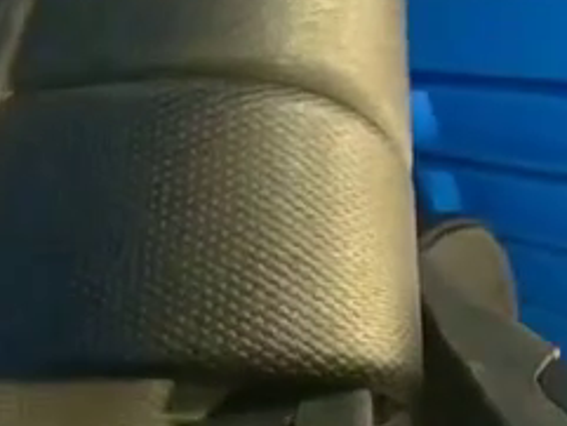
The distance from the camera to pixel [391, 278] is 7.9cm.
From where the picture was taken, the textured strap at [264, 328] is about 7.1cm away.
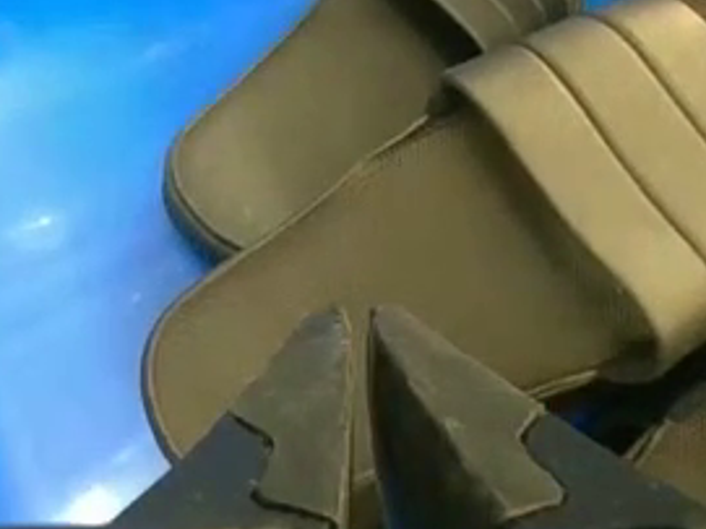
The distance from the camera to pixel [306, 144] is 34.9cm.
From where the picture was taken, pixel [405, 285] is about 27.6cm away.
